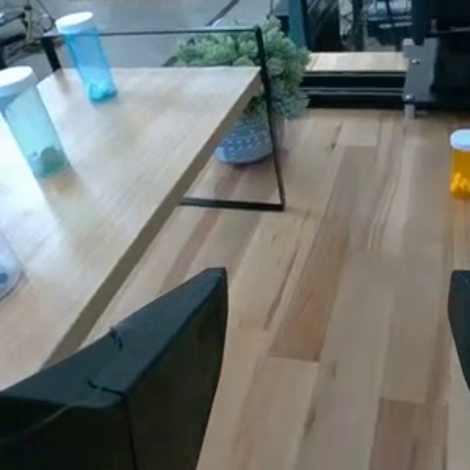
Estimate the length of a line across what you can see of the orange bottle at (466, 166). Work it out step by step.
Actual size: about 6.7 cm
Endpoints: (466, 129), (466, 198)
Size in pixels = 198 - 129 = 69 px
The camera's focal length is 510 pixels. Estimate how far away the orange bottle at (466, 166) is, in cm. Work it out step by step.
Distance from the camera = focal length * actual size / size in pixels = 510 * 6.7 / 69 = 49.5 cm
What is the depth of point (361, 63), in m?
0.743
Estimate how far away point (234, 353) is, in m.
0.369
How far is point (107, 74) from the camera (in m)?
0.392
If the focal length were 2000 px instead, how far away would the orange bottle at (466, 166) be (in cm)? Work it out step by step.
Distance from the camera = focal length * actual size / size in pixels = 2000 * 6.7 / 69 = 194.2 cm
